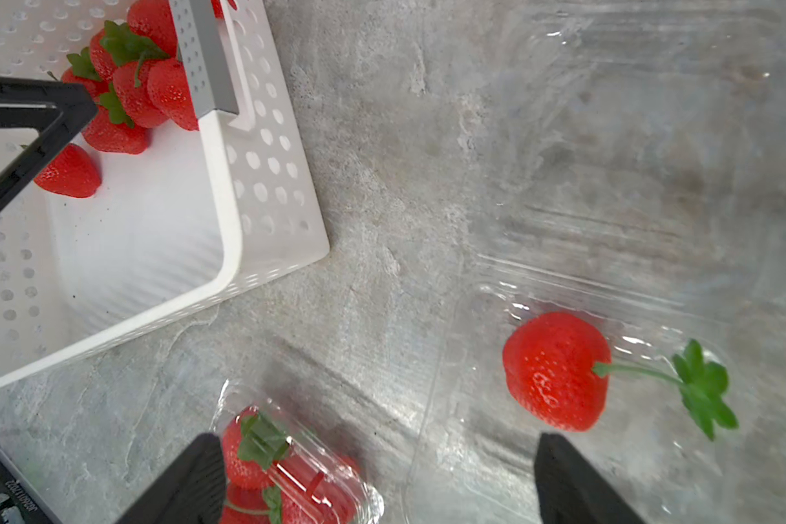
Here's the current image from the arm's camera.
<question>Is the gripper lined up with the container at [317, 488] to within 5.1 cm?</question>
<answer>No.</answer>
<question>nearest to the jaws — the white perforated plastic basket at [201, 221] or the berry at [72, 175]?</question>
<answer>The white perforated plastic basket.</answer>
<question>camera to the container at [317, 488] distance pls
[cm]</question>
<answer>20.2 cm.</answer>
